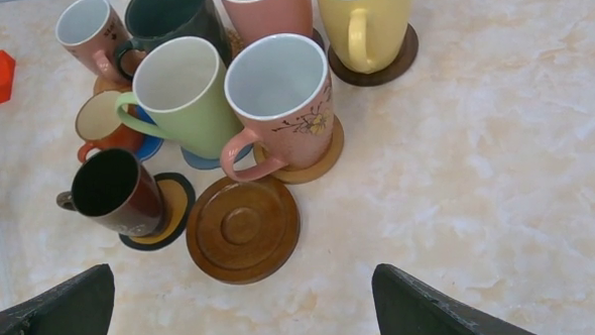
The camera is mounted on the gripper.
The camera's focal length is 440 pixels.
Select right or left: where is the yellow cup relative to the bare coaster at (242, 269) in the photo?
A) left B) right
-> B)
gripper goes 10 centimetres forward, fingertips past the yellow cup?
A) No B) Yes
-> A)
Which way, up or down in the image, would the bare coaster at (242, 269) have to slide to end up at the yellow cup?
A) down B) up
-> B)
